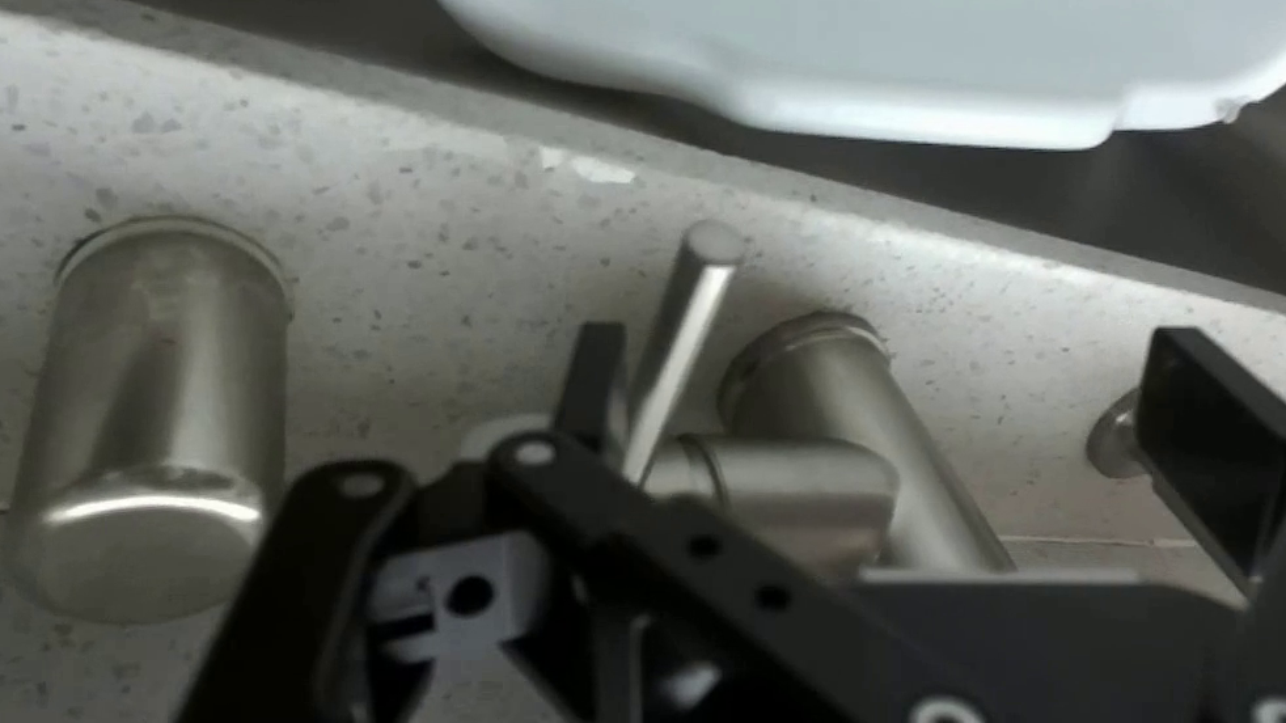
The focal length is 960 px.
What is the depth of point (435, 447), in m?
0.259
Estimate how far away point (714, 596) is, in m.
0.084
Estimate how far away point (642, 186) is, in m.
0.229
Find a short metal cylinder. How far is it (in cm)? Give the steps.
Pixel: (153, 407)
Endpoints: (119, 622), (203, 220)
Span in the image = sqrt((203 - 119)**2 + (622 - 220)**2) = 411 px
True span ~ 7.8 cm
Depth = focal length * true span / span in the image = 960 * 7.8 / 411 = 18.2 cm
